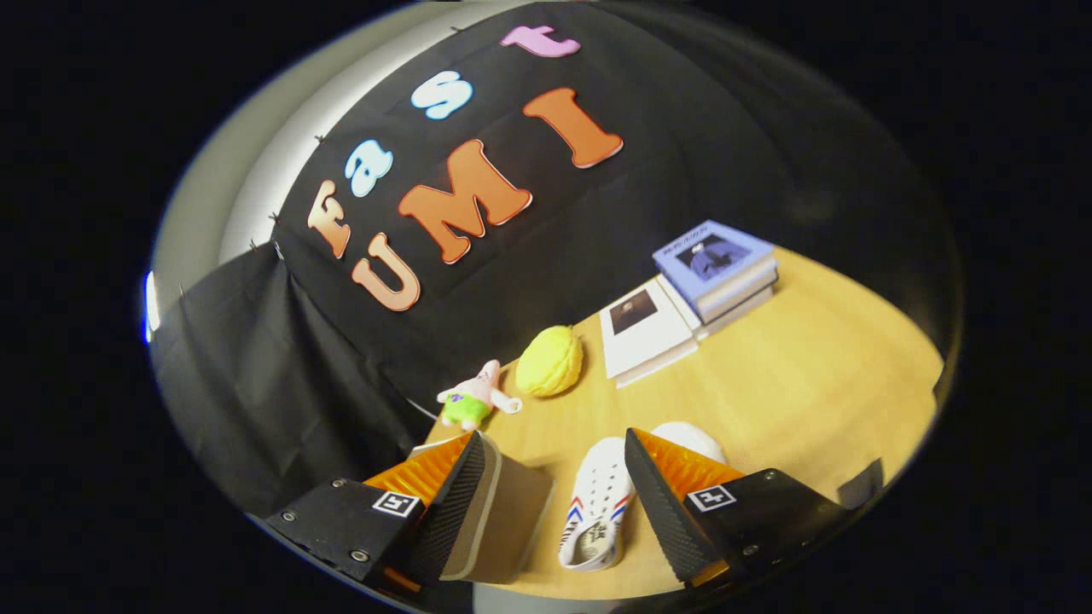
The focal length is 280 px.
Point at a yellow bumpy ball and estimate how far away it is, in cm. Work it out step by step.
Pixel: (551, 361)
Endpoints: (522, 354), (580, 368)
Apparent size = √((580 − 522)² + (368 − 354)²) = 60 px
Real size ≈ 12.0 cm
Depth = focal length × real size / apparent size = 280 × 12.0 / 60 = 56.0 cm
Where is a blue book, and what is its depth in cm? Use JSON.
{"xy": [718, 263], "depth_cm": 38.8}
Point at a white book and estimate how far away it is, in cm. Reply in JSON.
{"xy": [646, 329], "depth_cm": 49.3}
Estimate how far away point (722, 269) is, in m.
0.37
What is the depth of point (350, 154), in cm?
64.1
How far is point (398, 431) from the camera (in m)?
1.02
